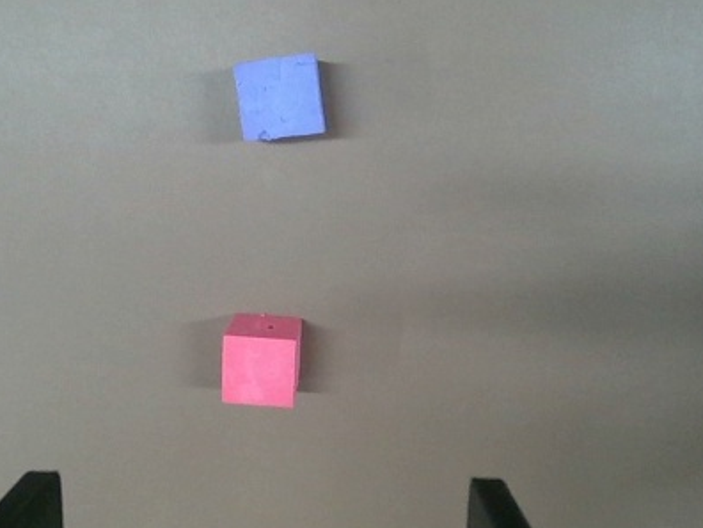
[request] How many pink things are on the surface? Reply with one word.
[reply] One
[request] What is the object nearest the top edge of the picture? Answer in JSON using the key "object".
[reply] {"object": "blue cube"}
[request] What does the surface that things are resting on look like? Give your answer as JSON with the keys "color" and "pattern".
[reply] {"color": "grey", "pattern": "plain"}
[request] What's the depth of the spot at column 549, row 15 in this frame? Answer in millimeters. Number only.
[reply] 555
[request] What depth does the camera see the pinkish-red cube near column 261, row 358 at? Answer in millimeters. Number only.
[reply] 556
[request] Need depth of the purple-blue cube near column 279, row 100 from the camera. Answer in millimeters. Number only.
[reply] 512
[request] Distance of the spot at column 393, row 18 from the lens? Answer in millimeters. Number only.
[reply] 554
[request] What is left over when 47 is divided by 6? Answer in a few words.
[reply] A remainder of 5
